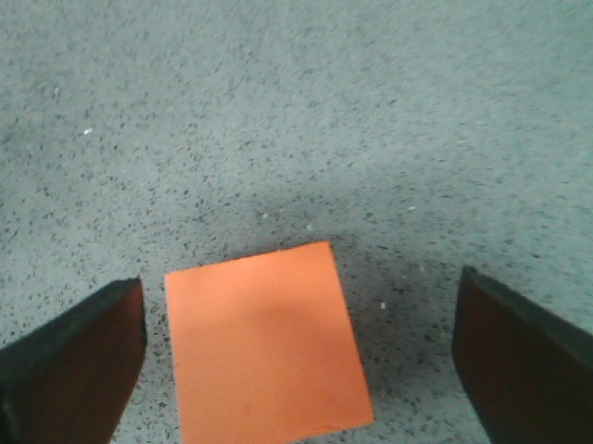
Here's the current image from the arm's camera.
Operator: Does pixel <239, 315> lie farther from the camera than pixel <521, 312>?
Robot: Yep.
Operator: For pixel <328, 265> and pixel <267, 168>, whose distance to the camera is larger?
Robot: Pixel <267, 168>.
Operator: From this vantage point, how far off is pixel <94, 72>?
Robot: Around 26.1 centimetres.
